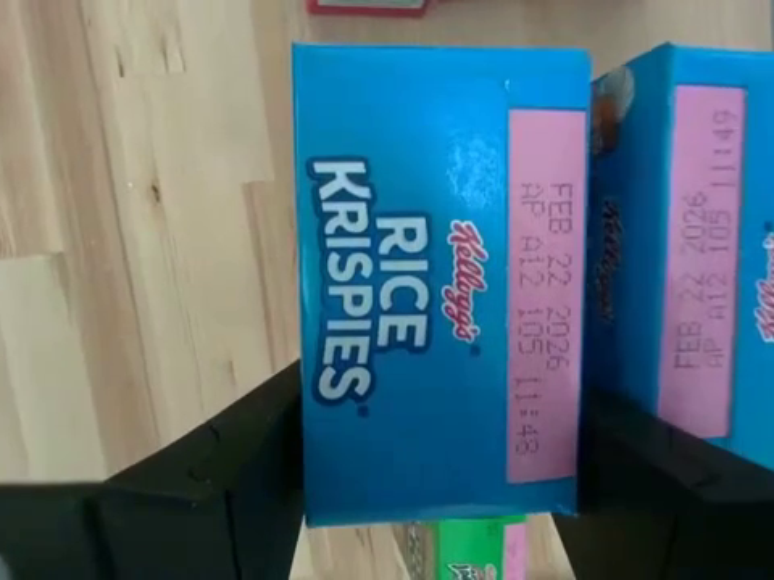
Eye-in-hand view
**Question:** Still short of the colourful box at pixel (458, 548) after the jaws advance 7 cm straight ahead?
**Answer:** Yep.

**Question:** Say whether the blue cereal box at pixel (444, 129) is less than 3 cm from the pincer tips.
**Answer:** Nope.

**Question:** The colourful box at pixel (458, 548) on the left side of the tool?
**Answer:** Nope.

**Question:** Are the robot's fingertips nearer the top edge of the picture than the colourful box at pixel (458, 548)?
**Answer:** Yep.

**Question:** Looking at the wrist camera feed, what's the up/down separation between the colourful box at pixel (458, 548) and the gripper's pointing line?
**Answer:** Down 13.7 cm.

